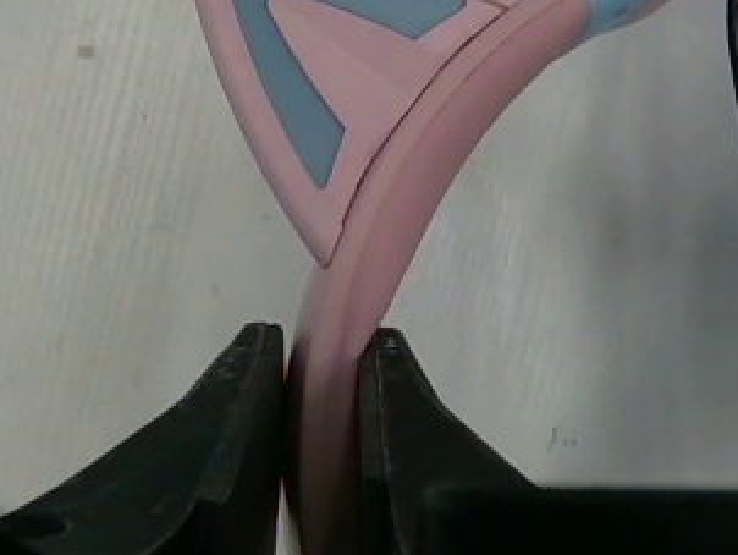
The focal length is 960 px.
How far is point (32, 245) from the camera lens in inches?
9.83

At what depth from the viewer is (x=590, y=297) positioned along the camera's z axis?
0.280 meters

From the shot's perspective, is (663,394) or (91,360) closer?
(91,360)

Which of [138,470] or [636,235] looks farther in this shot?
[636,235]

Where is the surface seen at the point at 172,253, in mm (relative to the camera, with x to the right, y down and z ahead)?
(-53, -7, 257)

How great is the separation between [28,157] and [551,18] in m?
0.161

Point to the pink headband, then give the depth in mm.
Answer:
[414, 111], 134 mm

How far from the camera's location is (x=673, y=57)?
0.938ft

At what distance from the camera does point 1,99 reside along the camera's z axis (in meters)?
0.248

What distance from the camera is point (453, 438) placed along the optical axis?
0.320 feet

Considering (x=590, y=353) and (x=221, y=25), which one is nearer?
(x=221, y=25)

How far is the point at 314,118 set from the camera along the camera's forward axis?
0.441 feet

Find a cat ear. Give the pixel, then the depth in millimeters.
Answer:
(304, 50), 136 millimeters

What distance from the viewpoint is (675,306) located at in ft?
0.936

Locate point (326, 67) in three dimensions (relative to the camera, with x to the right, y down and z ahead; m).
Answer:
(-0.006, -0.030, 0.136)

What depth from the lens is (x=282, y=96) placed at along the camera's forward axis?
13.5 centimetres

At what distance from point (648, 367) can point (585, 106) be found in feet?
0.260

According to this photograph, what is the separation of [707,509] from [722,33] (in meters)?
0.284
